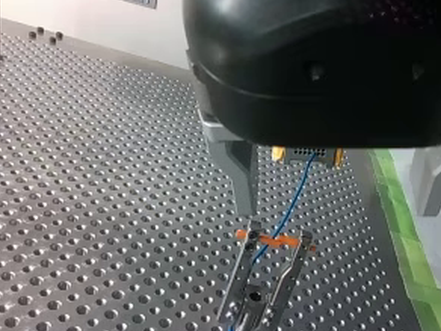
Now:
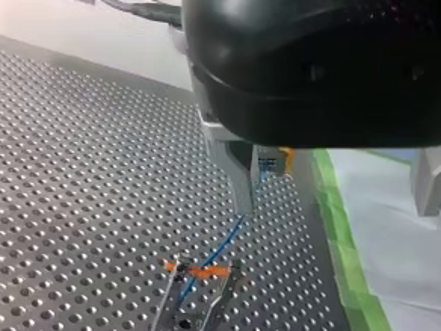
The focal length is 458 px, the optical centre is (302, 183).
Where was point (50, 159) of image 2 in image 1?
[119, 150]
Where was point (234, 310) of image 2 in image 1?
[298, 297]
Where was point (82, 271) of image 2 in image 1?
[150, 254]
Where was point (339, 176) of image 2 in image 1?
[398, 169]
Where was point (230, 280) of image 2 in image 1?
[301, 250]
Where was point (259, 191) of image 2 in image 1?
[318, 182]
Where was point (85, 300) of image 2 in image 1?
[153, 282]
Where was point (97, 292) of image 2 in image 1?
[164, 275]
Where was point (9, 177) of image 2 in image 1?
[82, 166]
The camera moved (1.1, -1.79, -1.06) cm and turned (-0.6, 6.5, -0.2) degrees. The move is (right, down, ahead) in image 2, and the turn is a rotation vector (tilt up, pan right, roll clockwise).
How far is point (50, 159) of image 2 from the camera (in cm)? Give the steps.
Match in image 1: (119, 150)
Lens distortion: small
With the camera's turn undone = (119, 150) rotated by (0.6, -6.5, 0.2) degrees = (56, 142)
Shift in y = 142 - 159 = -17 px
Pixels from centre = 142 - 183 = -41 px
Depth = (focal length · move down - pixels from centre · move ahead) / shift = (458 · (-1.79) - (-41) · (-1.06)) / (-17) = (-819.82 - 43.46) / (-17) = -863.28 / (-17) = 50.8 cm
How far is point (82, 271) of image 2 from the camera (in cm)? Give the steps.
Match in image 1: (150, 254)
Lens distortion: small
With the camera's turn undone = (150, 254) rotated by (0.6, -6.5, 0.2) degrees = (90, 252)
Shift in y = 252 - 271 = -19 px
Pixels from centre = 252 - 183 = 69 px
Depth = (focal length · move down - pixels from centre · move ahead) / shift = (458 · (-1.79) - 69 · (-1.06)) / (-19) = (-819.82 - (-73.14)) / (-19) = -746.68 / (-19) = 39.3 cm
